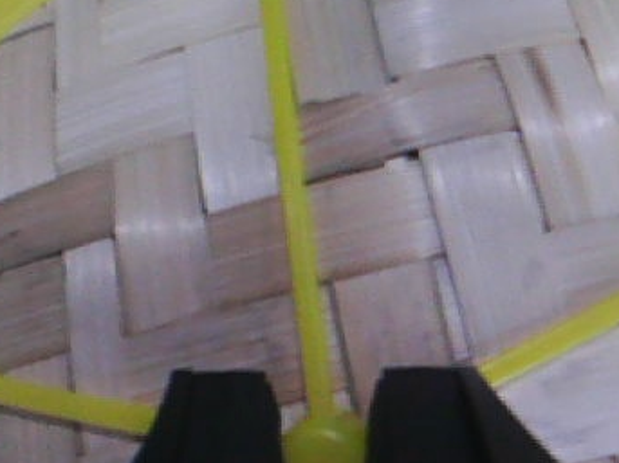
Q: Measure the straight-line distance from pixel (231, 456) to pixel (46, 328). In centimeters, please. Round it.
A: 6 centimeters
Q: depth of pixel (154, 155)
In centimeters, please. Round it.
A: 15 centimeters
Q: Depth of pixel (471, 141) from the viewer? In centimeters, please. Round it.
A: 14 centimeters
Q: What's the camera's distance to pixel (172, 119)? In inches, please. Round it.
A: 6 inches
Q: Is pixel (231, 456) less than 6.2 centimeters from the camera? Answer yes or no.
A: no
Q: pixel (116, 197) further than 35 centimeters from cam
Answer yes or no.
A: no
